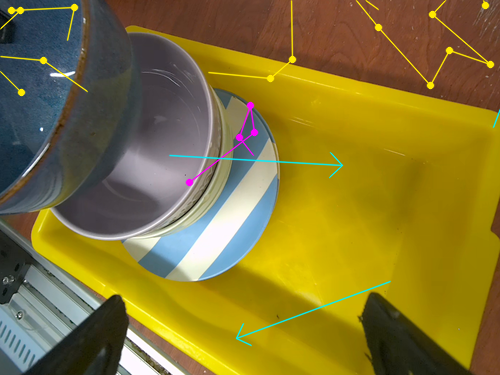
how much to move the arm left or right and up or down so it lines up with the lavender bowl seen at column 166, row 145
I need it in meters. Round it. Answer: left: 0.07, up: 0.00
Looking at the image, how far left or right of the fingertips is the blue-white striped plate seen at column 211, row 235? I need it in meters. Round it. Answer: left: 0.03
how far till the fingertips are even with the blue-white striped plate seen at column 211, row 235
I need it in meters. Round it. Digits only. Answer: 0.14
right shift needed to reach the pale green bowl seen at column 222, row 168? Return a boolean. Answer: false
